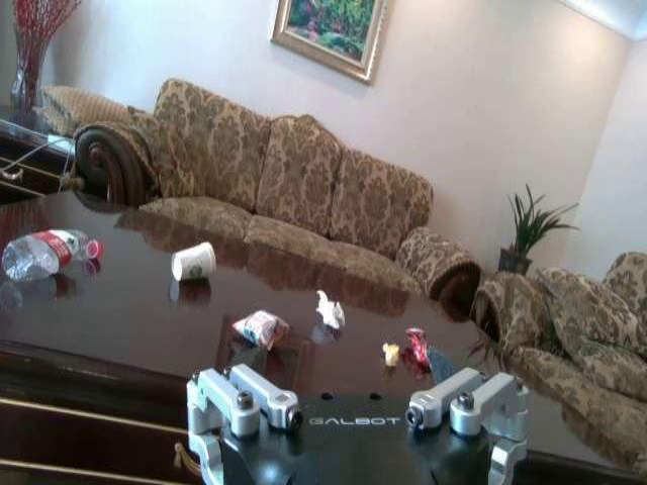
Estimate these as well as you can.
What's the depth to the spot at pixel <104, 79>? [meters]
2.359
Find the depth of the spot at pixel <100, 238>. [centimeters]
95.2
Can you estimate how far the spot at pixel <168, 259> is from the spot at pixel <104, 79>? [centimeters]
201.0
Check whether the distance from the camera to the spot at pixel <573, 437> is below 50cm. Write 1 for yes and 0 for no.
0
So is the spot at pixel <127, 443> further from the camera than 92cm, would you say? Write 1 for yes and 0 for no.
0
